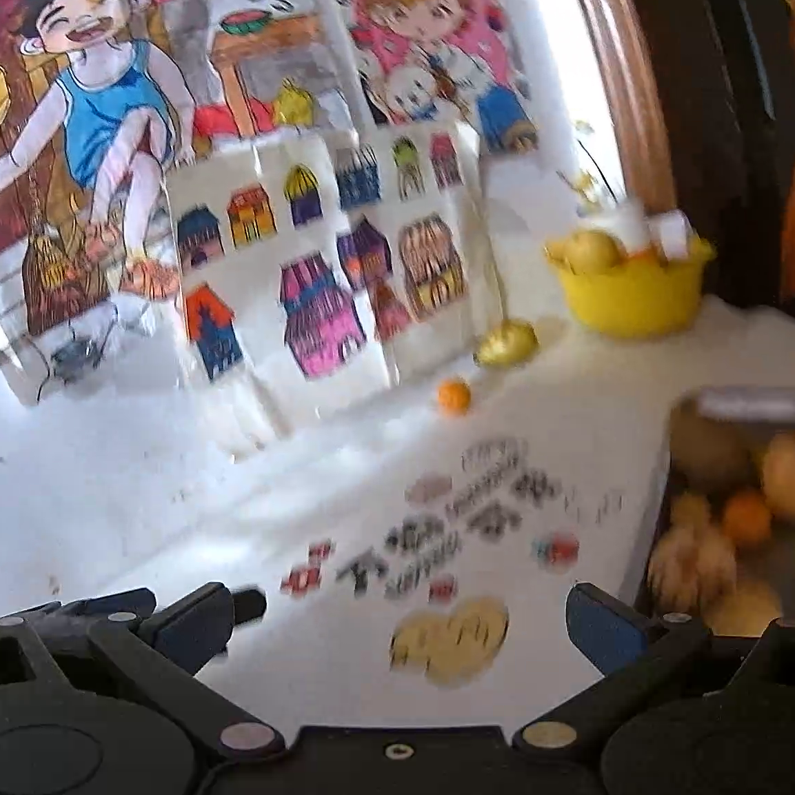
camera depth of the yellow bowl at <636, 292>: 0.484 m
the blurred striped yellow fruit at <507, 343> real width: 0.066 m
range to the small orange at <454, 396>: 0.498 m
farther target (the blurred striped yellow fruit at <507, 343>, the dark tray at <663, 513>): the blurred striped yellow fruit
